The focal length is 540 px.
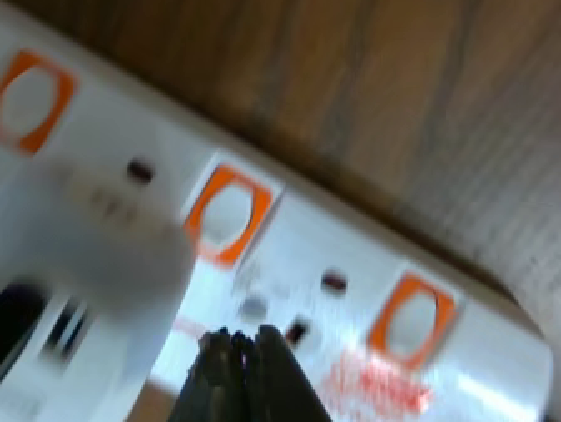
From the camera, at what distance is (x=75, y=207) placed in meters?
0.10

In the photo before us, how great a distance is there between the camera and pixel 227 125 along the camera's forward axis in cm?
14.7

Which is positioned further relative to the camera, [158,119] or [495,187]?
[495,187]

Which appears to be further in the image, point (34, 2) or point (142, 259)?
point (34, 2)

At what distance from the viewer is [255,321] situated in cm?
14.2

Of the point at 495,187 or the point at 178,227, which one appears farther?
the point at 495,187

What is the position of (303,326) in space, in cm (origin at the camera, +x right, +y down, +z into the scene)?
(0.6, 3.0, 14.3)

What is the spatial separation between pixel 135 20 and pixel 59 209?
60 mm

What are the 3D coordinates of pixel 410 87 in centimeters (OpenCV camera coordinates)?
(3.3, -3.2, 14.3)

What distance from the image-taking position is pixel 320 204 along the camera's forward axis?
14.0 cm

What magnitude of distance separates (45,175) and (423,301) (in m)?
0.10

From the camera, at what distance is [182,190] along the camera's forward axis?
13.2 centimetres

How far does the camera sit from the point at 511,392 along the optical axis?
0.15 metres

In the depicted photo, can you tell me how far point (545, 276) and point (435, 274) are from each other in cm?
4.0

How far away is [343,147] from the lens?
14.9cm

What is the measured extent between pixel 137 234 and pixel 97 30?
0.208ft

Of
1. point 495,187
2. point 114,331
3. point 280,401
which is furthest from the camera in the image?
point 495,187

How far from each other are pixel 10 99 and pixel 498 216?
0.432ft

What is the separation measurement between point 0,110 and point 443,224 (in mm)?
121

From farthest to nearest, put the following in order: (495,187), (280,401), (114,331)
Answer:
(495,187)
(114,331)
(280,401)

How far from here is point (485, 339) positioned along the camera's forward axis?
147 millimetres

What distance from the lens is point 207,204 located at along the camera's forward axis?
13.3 cm

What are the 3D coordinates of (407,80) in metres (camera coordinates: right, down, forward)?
(0.032, -0.034, 0.142)
